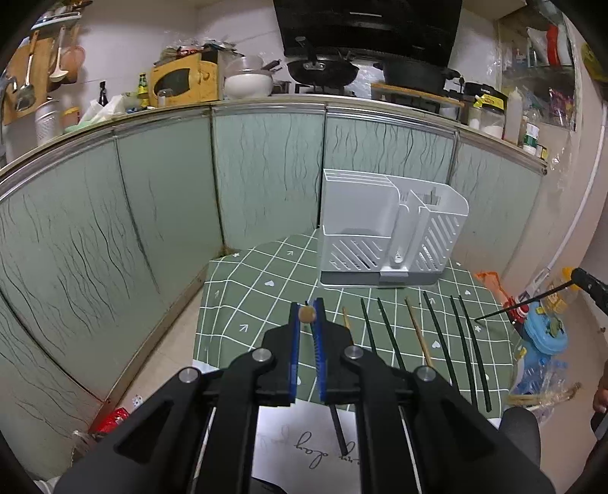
Prompt: Which of the smooth white plastic rack @ <384, 235> and the point at <343, 68> is at the greater distance from the camera?
Response: point at <343, 68>

Prompt: Compute the depth of the point at <312, 284> in camera coordinates. (Unit: mm) Leave out the unit.
Response: 453

Prompt: what depth is the point at <290, 111> at
(Unit: mm) Leave out the unit.
Response: 762

Prompt: Between the point at <290, 111> and the smooth white plastic rack @ <384, 235>, how far is it? (Unit: mm) Leave out the unit.
Response: 656

Prompt: Estimate how far the point at <343, 68> lies from the point at <312, 284> in the physical scene. (Unit: mm) Leave out the unit.
Response: 986

Prompt: i need the depth for the point at <201, 408>
(Unit: mm) Leave out the unit.
Response: 53

